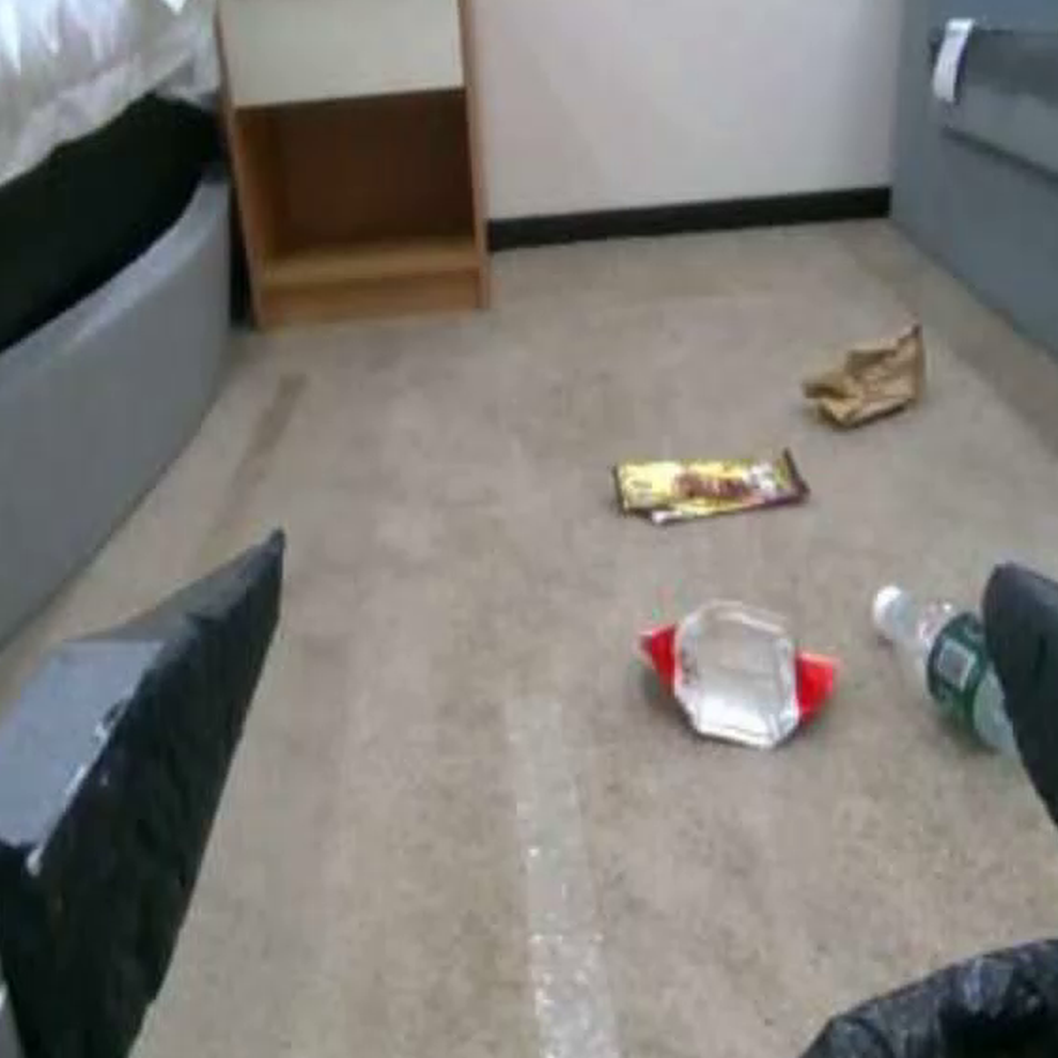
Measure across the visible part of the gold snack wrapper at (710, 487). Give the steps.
True size ≈ 20.9 cm
Edges: (618, 495), (803, 480)
Apparent size = √((803 - 618)² + (495 - 480)²) = 186 px
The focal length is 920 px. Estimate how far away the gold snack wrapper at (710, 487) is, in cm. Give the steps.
Distance = focal length · true size / apparent size = 920 · 20.9 / 186 = 103.4 cm
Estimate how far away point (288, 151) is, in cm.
168.1
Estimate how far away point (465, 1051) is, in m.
0.536
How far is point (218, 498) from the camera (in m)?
1.082
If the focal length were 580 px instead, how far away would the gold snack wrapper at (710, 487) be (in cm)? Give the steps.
Distance = focal length · true size / apparent size = 580 · 20.9 / 186 = 65.2 cm
